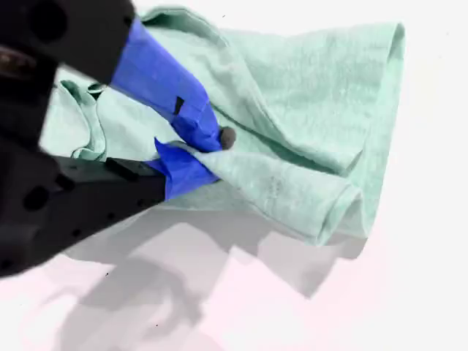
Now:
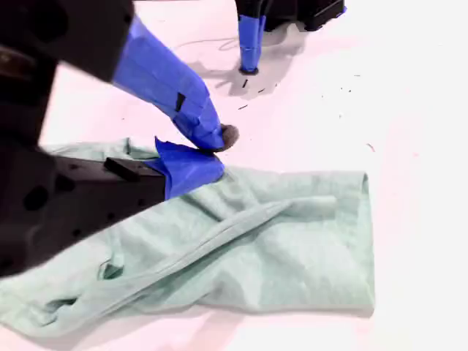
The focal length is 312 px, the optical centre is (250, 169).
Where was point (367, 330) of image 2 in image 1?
[352, 258]
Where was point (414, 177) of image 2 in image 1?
[452, 84]
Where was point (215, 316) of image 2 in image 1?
[197, 234]
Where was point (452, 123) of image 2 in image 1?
out of view
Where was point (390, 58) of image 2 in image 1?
out of view
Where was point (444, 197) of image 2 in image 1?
out of view
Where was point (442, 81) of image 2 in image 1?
out of view
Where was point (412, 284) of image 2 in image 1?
[414, 213]
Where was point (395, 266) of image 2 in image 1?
[399, 193]
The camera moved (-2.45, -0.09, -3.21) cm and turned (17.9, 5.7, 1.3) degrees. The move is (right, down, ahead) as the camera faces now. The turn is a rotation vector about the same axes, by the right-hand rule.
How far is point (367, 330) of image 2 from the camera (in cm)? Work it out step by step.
Match in image 1: (352, 258)
Lens distortion: too large to triangulate
Estimated depth: about 16.6 cm
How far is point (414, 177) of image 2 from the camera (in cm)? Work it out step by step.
Match in image 1: (452, 84)
Lens distortion: too large to triangulate
Estimated depth: about 21.5 cm
